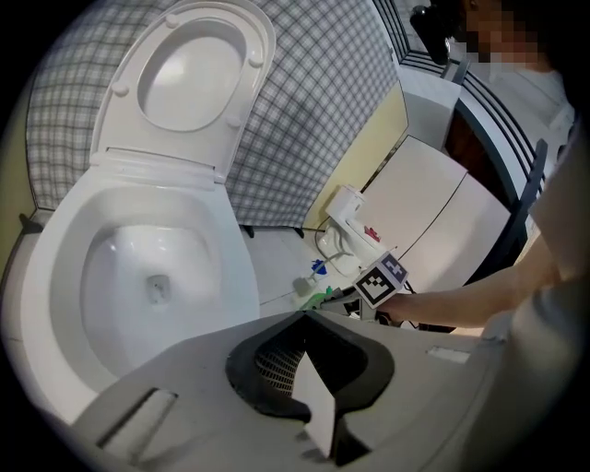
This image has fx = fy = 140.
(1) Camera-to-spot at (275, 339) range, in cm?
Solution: Roughly 6.7 cm.
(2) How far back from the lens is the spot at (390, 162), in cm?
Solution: Roughly 141.3 cm.
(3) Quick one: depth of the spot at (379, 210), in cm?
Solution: Roughly 151.2 cm.
